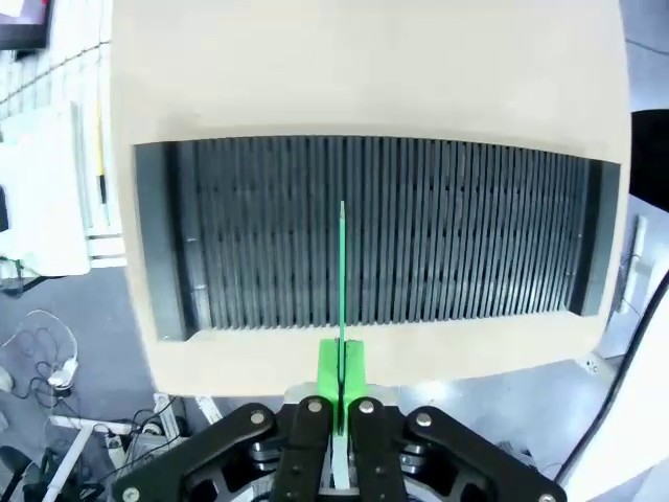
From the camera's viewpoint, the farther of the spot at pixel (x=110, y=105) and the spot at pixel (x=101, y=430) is the spot at pixel (x=101, y=430).
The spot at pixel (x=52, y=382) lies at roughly 4.2 feet from the camera.
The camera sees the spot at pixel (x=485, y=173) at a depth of 1.1 feet.
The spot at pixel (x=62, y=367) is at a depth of 4.3 feet.
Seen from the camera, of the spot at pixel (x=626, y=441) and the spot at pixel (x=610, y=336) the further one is the spot at pixel (x=610, y=336).
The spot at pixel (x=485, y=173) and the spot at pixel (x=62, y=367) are 5.8 feet apart.
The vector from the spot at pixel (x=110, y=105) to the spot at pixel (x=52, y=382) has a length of 5.2 feet.
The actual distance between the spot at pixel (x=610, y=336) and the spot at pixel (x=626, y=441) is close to 4.3 feet.
